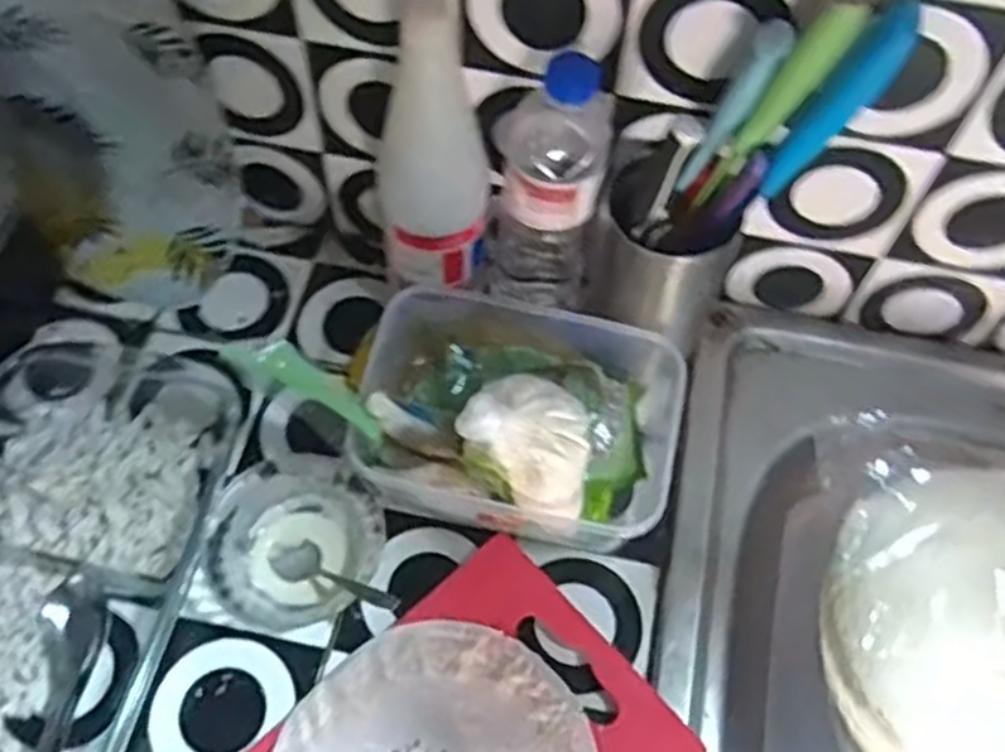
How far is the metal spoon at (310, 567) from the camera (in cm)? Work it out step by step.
Opposite edges: (268, 562), (399, 600)
Real size across the view ≈ 8.8 cm
Apparent size = √((399 − 268)² + (600 − 562)²) = 136 px
Focal length ≈ 910 px
Depth = focal length × real size / apparent size = 910 × 8.8 / 136 = 58.9 cm
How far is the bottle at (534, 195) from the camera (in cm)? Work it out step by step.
Opposite edges: (567, 51), (523, 301)
Real size across the view ≈ 16.7 cm
Apparent size = √((567 − 523)² + (301 − 51)²) = 254 px
Depth = focal length × real size / apparent size = 910 × 16.7 / 254 = 59.8 cm
